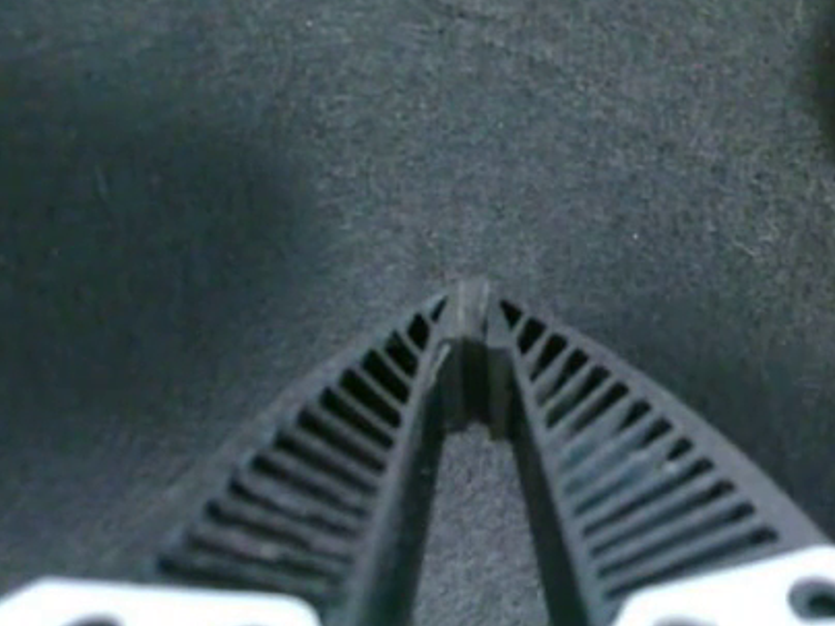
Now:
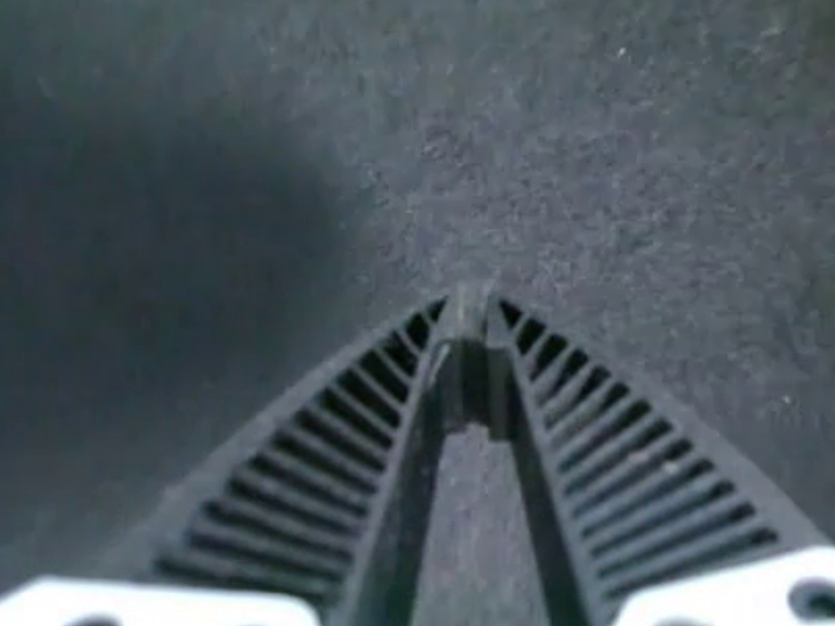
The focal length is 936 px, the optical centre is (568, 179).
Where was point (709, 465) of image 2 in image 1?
on the gripper
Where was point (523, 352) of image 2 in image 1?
on the gripper
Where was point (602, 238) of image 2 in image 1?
hidden
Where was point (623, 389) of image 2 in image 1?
on the gripper
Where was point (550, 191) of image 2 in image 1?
hidden
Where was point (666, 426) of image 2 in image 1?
on the gripper
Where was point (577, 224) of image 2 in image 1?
hidden
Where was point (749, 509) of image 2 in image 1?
on the gripper
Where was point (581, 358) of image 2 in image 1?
on the gripper
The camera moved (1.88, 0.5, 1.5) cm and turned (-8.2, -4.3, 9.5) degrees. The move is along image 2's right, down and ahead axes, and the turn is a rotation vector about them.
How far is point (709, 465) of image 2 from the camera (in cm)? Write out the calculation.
Same point in image 1: it moves with the camera, so can't triangulate
Depth by eye ≈ 9.4 cm
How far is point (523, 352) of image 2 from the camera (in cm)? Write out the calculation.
Same point in image 1: it moves with the camera, so can't triangulate
Depth by eye ≈ 12.0 cm
